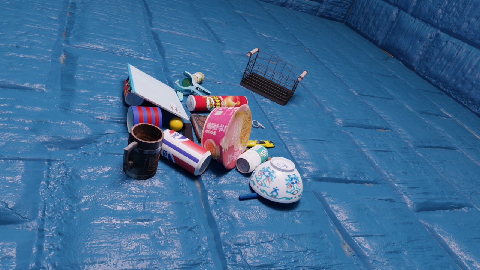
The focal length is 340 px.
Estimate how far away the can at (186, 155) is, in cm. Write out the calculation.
Edges: (163, 132), (210, 160)
Physical size parallel to the image plane ≈ 14.0 cm
Size in the image = √((210 - 163)² + (160 - 132)²) = 55 px
Depth = focal length × physical size / size in the image = 340 × 14.0 / 55 = 86.5 cm
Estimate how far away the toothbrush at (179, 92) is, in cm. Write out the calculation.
Edges: (176, 79), (181, 101)
Physical size parallel to the image plane ≈ 7.7 cm
Size in the image = √((181 - 176)² + (101 - 79)²) = 23 px
Depth = focal length × physical size / size in the image = 340 × 7.7 / 23 = 113.8 cm
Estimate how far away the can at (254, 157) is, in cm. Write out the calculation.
Edges: (237, 170), (265, 147)
Physical size parallel to the image plane ≈ 10.0 cm
Size in the image = √((265 - 237)² + (170 - 147)²) = 36 px
Depth = focal length × physical size / size in the image = 340 × 10.0 / 36 = 94.4 cm
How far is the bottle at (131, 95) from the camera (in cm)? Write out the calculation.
Edges: (124, 80), (141, 104)
Physical size parallel to the image plane ≈ 8.8 cm
Size in the image = √((141 - 124)² + (104 - 80)²) = 29 px
Depth = focal length × physical size / size in the image = 340 × 8.8 / 29 = 103.2 cm
